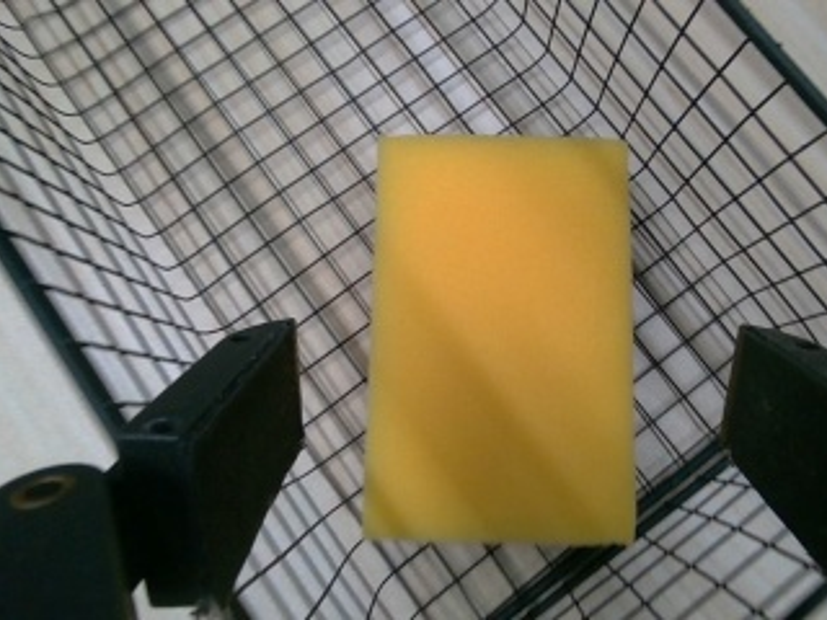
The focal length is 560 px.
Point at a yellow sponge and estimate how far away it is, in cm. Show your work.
Position in the image: (500, 331)
Opposite edges: (500, 138), (500, 541)
Size in pixels = 541 − 138 = 403 px
True size ≈ 10.6 cm
Distance from the camera = focal length × true size ÷ size in pixels = 560 × 10.6 ÷ 403 = 14.7 cm
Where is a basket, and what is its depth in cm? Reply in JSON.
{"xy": [151, 133], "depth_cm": 19.0}
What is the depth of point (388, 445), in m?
0.142
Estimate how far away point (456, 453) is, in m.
0.141
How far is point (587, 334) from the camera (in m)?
0.147
